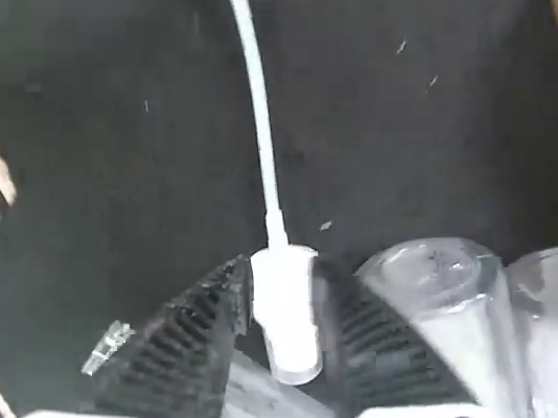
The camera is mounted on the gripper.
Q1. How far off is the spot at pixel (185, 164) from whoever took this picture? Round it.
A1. 15 centimetres

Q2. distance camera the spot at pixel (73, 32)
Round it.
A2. 13 centimetres

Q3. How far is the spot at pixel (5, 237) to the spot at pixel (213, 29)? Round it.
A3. 9 centimetres

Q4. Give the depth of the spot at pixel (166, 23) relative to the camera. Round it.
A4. 13 centimetres

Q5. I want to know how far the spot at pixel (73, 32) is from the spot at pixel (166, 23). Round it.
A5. 3 centimetres

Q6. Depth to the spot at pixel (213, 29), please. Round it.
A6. 13 centimetres

